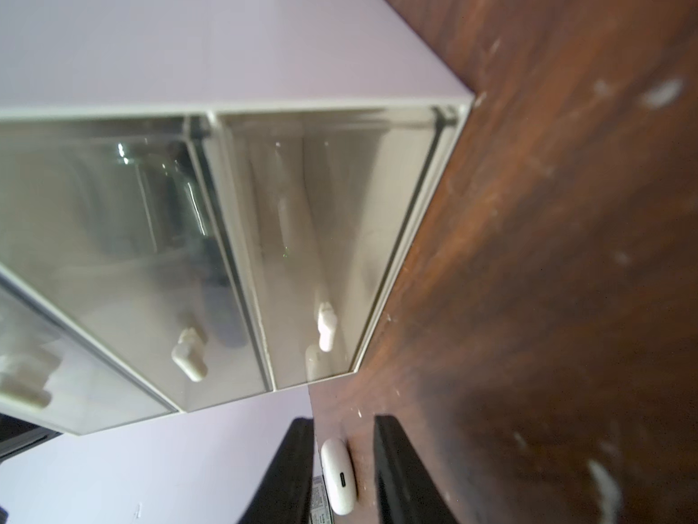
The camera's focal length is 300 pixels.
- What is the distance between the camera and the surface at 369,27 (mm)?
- Somewhere near 72 millimetres.
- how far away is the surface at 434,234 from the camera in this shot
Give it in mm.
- The camera is 84 millimetres from the surface at 434,234.
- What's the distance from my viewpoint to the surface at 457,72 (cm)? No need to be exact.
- The depth is 7 centimetres.
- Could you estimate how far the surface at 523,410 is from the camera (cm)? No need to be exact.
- Close to 6 centimetres.
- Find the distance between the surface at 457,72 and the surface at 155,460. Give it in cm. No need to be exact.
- It comes to 75 centimetres.
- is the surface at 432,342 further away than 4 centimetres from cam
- yes
